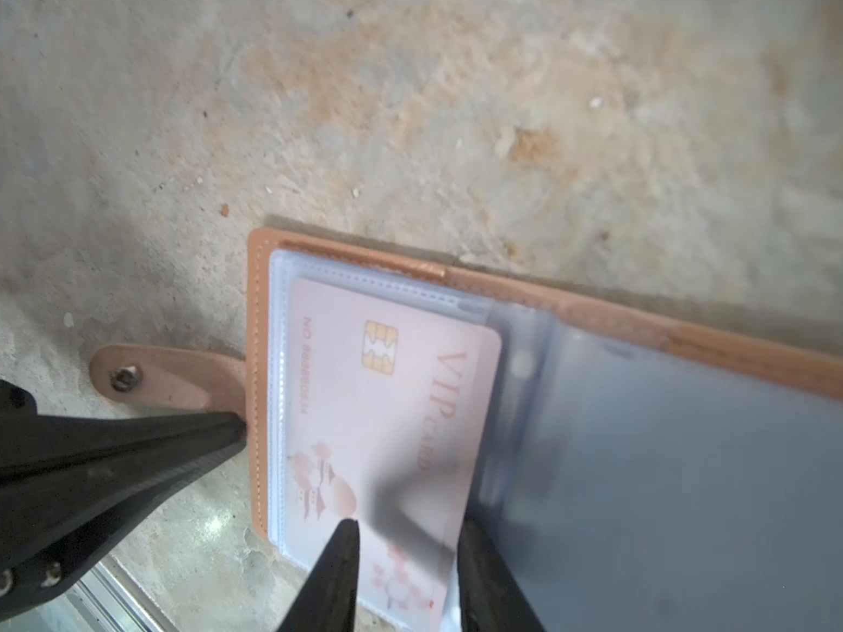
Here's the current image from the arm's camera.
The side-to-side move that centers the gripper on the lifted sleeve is 0.055 meters right.
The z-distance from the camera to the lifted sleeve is 0.071 meters.
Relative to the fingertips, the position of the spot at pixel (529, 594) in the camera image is lower.
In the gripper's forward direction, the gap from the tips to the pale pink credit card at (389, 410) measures 0.015 meters.
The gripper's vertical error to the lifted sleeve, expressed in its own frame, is 0.032 meters up.
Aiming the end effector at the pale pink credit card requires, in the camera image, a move up.
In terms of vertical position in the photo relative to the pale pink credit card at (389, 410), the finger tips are further down.
